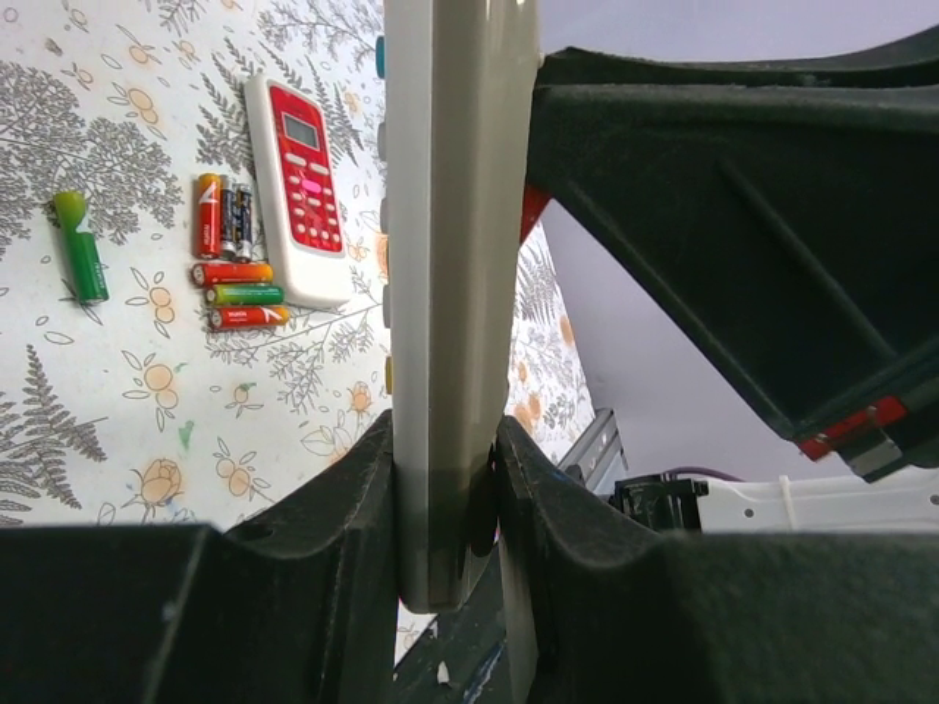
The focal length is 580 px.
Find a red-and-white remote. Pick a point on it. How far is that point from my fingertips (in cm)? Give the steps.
Where the fingertips would meet: at (452, 427), depth ≈ 14.9 cm
Red-and-white remote: at (298, 201), depth ≈ 32.2 cm
Forward = object depth − fingertip depth = 32.2 − 14.9 = 17.3 cm
Right of the fingertips ≈ -8.8 cm
Down from the fingertips ≈ -10.5 cm
Total distance = √(forward² + right² + down²) = √(17.3² + (-8.8)² + (-10.5)²) = 22.1 cm
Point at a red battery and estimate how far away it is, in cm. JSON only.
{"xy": [216, 272], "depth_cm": 27.2}
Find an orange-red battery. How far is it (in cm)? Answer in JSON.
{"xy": [210, 182], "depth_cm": 28.0}
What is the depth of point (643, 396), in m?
0.797
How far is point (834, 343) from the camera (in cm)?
10.8
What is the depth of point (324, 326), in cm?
34.3
